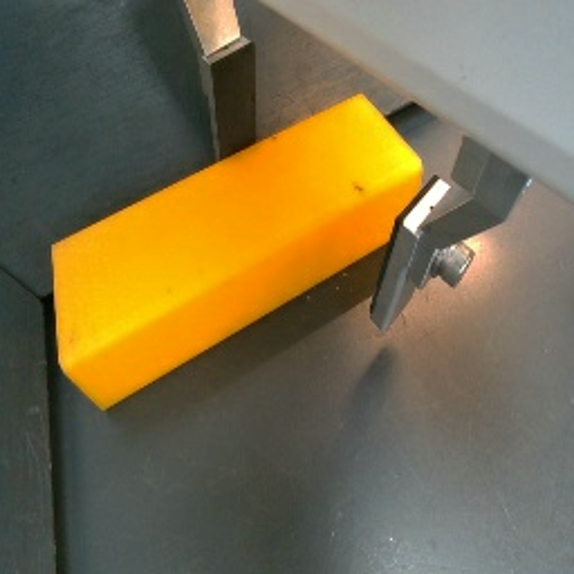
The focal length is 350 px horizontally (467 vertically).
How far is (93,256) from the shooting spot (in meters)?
0.137

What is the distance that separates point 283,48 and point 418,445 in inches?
6.03

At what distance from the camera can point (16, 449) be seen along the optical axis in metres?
0.120

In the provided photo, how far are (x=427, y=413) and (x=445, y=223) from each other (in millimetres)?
62

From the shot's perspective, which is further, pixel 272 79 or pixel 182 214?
pixel 272 79

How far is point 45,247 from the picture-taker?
0.522 ft

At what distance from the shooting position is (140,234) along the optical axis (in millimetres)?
140

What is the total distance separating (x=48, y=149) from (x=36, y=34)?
3.6 cm

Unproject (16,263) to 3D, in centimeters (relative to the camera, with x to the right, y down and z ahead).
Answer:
(-11.9, -0.9, 15.6)

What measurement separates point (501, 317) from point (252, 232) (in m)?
0.107

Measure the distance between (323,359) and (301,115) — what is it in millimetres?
100

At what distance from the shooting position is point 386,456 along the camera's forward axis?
0.125m

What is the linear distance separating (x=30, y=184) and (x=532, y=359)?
21.9 cm

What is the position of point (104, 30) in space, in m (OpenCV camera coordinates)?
(-0.080, -0.088, 0.157)

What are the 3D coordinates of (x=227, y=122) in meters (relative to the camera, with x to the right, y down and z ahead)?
(-0.022, -0.053, 0.148)

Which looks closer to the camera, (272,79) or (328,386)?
(328,386)

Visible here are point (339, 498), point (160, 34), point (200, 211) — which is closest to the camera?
point (339, 498)

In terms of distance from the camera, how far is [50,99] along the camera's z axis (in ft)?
0.506

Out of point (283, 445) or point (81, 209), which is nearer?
point (283, 445)

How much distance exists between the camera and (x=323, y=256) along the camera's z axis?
0.489ft

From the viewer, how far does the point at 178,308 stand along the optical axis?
0.127 meters

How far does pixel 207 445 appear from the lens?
0.132m

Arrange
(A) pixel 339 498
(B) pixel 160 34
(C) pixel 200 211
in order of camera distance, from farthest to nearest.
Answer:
1. (B) pixel 160 34
2. (C) pixel 200 211
3. (A) pixel 339 498
